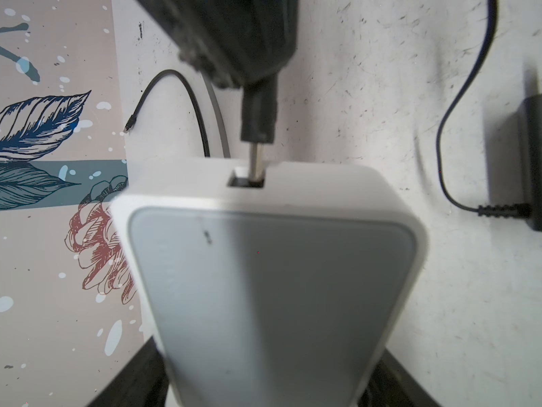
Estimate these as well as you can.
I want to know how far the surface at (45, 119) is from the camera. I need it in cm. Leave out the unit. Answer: 42.3
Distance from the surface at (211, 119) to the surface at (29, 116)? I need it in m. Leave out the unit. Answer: 0.419
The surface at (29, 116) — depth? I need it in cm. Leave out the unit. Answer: 40.7
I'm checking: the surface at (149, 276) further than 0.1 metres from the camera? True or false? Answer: false
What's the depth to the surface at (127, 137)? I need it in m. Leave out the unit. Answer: 0.463
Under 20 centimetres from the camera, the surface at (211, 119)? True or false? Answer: false
